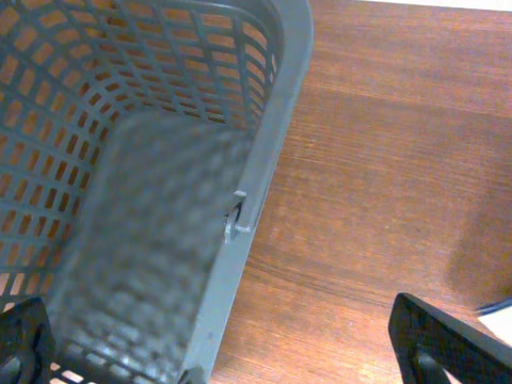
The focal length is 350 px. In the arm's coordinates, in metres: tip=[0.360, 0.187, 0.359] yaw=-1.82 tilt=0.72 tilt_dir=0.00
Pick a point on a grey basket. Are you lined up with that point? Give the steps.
Grey basket: pixel (86, 117)
Where the gripper would land, going straight down: (280, 284)
Offset right in the picture: about -0.241 m
Offset up in the picture: about 0.212 m
Picture right, in the arm's axes = (cos(yaw), sin(yaw)) = (cos(-1.82), sin(-1.82)) = (-0.247, -0.969)
Picture up, in the arm's axes = (-sin(yaw), cos(yaw)) = (0.969, -0.247)
Move = offset right * picture right + offset up * picture up = -0.241 * (-0.247, -0.969) + 0.212 * (0.969, -0.247) = (0.265, 0.181) m
New position = tip + move = (0.360, 0.187) + (0.265, 0.181) = (0.625, 0.368) m
Length of the move = sqrt(0.265^2 + 0.181^2) = 0.321 m
Lined up (within 0.02 m)? 0.321 >= 0.02, so no
